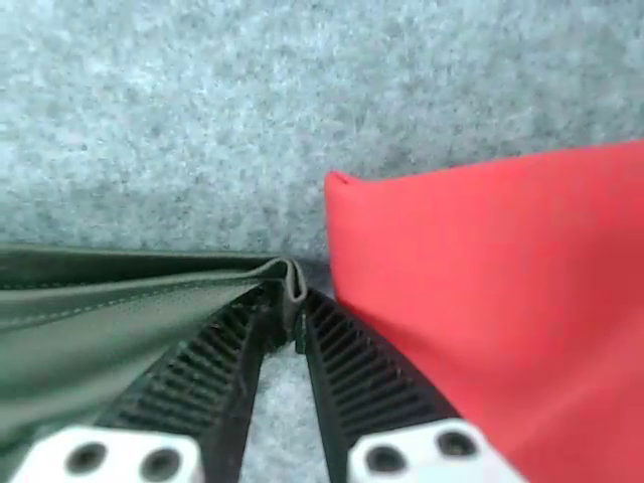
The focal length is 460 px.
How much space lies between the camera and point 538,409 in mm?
120

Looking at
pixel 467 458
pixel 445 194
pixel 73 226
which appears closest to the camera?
pixel 467 458

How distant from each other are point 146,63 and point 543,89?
0.316 feet

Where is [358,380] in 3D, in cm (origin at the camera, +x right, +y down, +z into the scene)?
(0.9, 3.0, 9.5)

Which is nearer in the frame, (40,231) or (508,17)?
(508,17)

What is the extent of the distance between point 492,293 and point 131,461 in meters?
0.08

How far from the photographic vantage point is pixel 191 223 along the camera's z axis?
4.89 inches

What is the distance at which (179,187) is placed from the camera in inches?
4.77

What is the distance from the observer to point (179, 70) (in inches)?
4.41

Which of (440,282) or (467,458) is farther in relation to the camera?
(440,282)

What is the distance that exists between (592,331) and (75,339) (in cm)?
13.8

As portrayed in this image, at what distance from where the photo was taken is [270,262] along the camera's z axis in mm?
124

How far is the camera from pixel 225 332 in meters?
0.11

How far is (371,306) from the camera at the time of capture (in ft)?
0.37

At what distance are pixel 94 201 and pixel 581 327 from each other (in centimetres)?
12.9

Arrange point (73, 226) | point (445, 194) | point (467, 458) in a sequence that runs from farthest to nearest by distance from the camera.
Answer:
point (73, 226)
point (445, 194)
point (467, 458)

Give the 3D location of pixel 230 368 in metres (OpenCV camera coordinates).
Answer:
(-0.018, 0.028, 0.096)

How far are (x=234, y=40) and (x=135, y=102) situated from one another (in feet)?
0.10

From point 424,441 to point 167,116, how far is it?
94 millimetres

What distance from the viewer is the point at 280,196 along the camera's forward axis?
0.395 feet

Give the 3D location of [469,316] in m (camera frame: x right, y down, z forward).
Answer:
(0.037, 0.019, 0.110)

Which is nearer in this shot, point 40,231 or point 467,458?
point 467,458

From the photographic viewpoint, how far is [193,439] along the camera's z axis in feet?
0.26
